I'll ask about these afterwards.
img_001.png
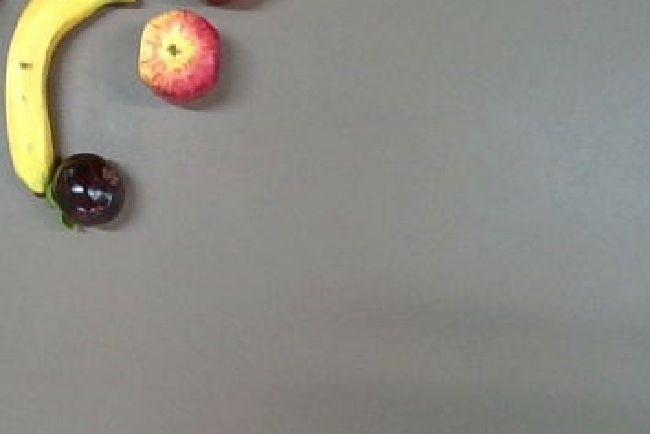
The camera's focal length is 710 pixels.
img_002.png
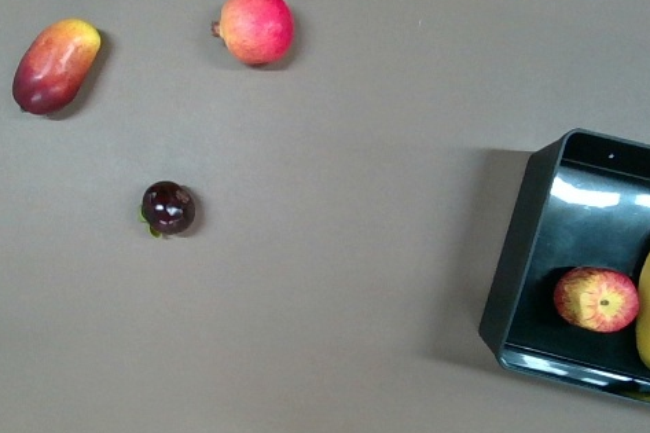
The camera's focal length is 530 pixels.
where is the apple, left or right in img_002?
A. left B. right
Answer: B
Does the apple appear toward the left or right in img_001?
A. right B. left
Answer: B
